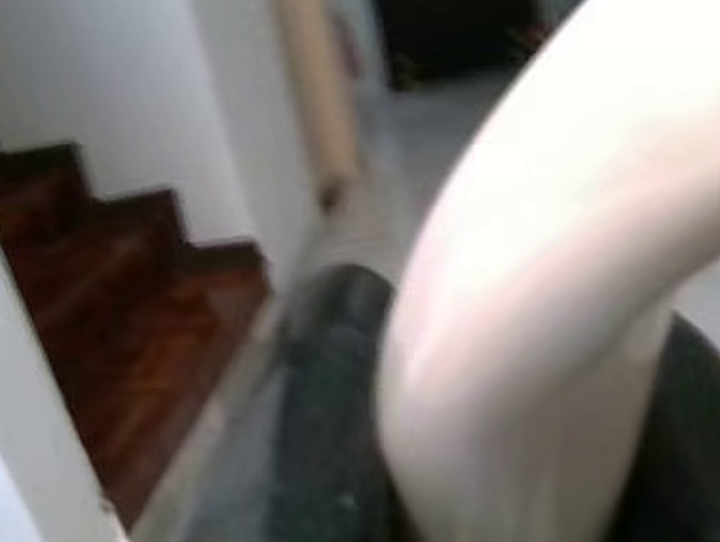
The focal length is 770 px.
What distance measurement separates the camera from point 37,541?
98.9cm

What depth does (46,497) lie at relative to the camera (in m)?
1.008

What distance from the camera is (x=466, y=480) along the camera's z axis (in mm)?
59

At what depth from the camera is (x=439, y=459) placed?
0.059 metres

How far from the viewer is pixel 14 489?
0.954 meters
